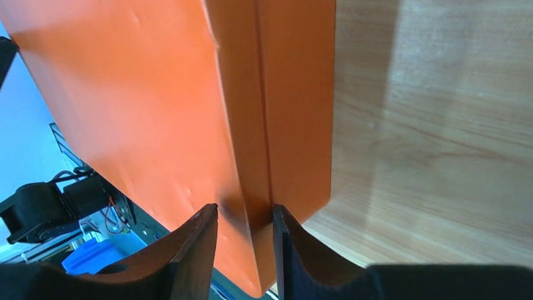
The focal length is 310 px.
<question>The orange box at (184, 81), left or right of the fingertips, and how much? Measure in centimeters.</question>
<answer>left: 2.2</answer>
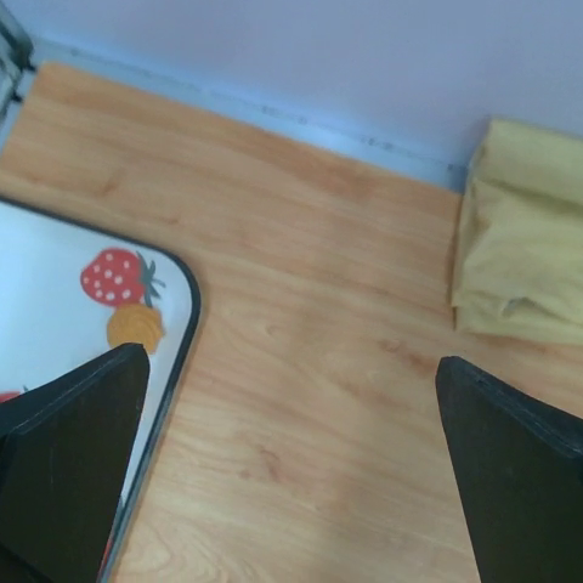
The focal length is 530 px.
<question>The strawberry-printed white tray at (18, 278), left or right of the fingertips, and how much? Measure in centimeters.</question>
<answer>left: 21.0</answer>
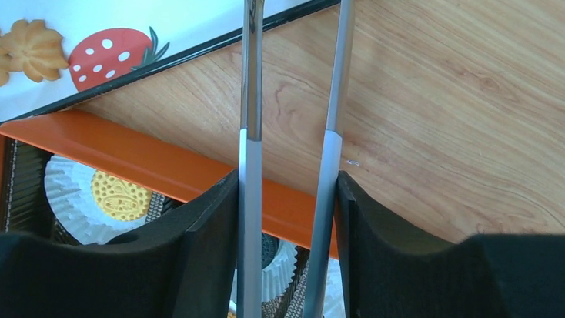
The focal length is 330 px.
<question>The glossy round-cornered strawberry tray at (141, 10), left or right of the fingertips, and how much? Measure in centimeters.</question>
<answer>left: 10.3</answer>
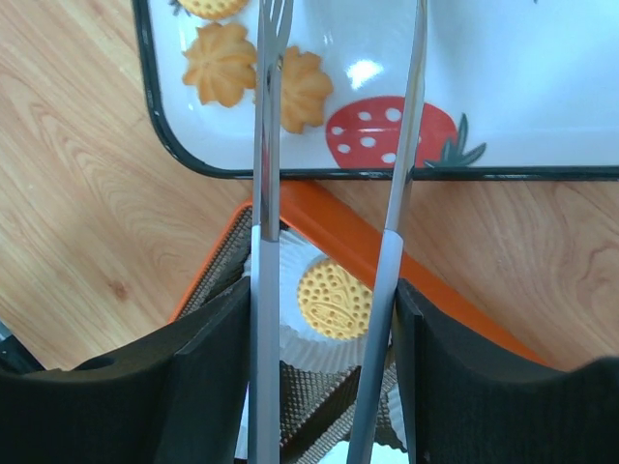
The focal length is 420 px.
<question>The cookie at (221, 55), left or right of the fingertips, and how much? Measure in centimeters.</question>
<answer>left: 5.8</answer>
